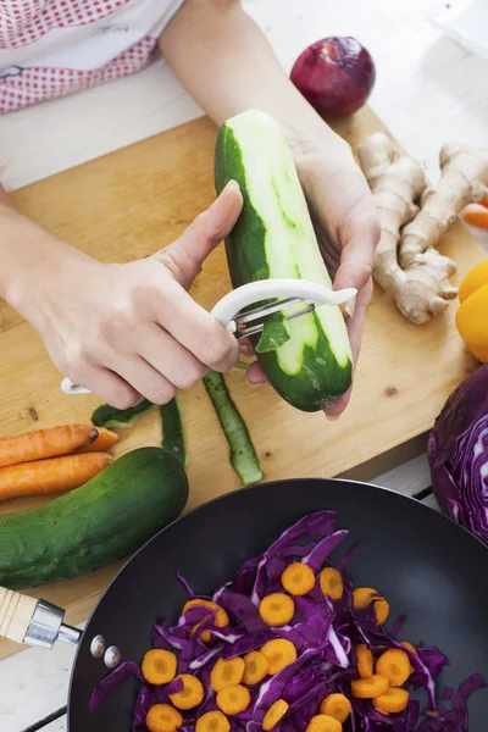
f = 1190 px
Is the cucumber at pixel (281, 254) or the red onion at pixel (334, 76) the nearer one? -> the cucumber
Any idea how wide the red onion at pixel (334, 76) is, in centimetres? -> 6.4 cm
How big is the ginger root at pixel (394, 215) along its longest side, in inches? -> 5.5 in
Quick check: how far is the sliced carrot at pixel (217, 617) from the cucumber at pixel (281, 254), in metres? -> 0.234 m
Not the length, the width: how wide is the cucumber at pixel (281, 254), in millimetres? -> 53 mm
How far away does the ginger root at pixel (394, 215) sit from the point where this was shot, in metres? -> 0.884 m
